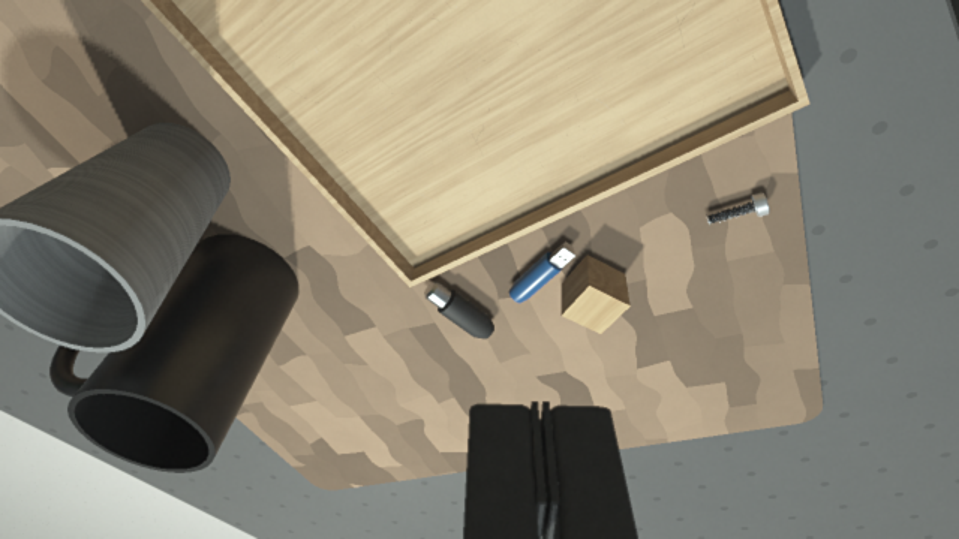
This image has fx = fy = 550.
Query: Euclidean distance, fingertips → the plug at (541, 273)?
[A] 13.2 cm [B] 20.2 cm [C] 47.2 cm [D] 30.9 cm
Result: B
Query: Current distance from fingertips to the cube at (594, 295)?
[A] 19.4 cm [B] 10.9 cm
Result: A
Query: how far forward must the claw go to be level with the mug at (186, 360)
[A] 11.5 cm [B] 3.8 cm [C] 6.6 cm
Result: A
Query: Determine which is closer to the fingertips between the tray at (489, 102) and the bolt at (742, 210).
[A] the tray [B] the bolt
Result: A
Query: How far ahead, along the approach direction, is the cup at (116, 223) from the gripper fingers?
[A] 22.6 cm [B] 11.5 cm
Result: B
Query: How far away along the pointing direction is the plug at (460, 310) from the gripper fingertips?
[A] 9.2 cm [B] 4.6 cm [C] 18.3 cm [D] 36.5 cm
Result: C
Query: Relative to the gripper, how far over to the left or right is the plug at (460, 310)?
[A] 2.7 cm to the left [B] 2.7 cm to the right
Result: A
